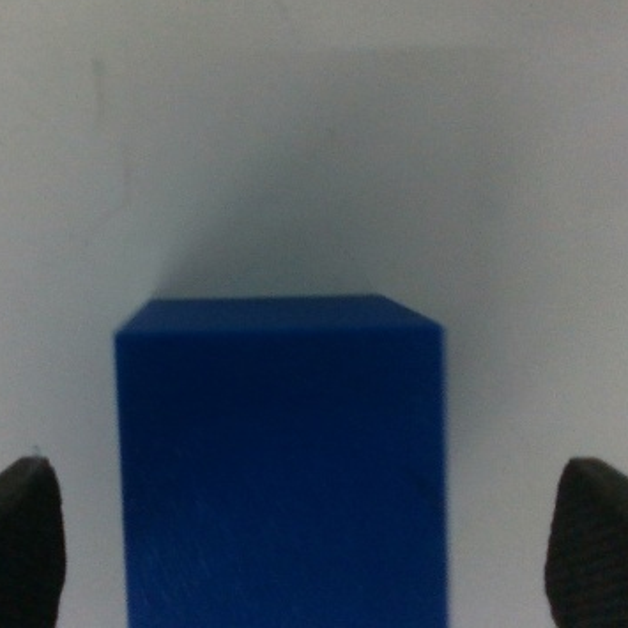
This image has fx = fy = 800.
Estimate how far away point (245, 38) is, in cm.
15.9
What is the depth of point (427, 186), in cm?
16.2
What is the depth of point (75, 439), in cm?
16.9
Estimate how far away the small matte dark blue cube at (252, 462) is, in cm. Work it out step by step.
True size ~ 4.7 cm
Opposite edges: (120, 465), (444, 460)
Size in the image = sqrt((444 - 120)**2 + (465 - 460)**2) = 324 px
Depth = focal length * true size / size in the image = 800 * 4.7 / 324 = 11.6 cm
